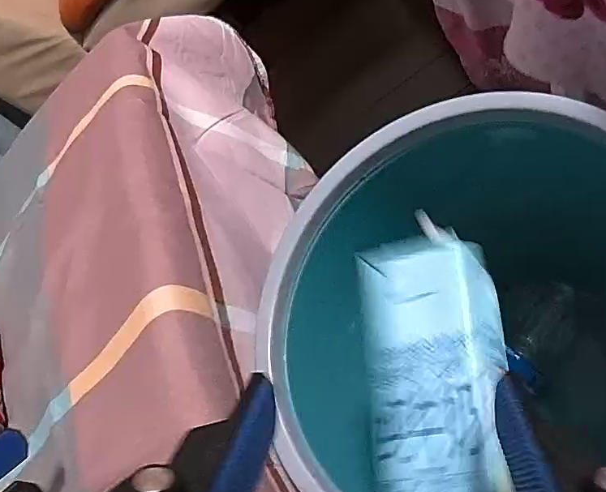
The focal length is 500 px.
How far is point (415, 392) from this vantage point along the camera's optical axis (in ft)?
0.606

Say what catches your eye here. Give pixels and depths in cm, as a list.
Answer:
- light blue drink carton (443, 419): 17.7 cm

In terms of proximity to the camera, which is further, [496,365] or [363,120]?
[363,120]

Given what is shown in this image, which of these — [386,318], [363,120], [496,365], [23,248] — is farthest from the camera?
[363,120]

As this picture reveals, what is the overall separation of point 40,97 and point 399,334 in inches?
47.12

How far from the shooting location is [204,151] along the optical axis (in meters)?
0.394

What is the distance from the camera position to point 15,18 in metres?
0.920

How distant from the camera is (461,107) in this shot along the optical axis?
0.246 metres

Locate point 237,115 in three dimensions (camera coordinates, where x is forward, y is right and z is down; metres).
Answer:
(0.466, -0.065, -0.124)

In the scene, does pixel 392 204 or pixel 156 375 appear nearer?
pixel 156 375

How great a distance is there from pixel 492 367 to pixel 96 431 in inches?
8.17

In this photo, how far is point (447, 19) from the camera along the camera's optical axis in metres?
0.470

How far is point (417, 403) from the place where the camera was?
0.601ft

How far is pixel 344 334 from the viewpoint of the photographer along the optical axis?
12.42 inches

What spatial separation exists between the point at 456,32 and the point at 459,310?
0.390 meters

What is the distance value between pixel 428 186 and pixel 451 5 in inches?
10.01

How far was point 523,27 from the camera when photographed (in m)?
0.250

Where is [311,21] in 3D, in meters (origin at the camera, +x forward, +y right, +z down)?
(1.107, 0.006, -0.534)
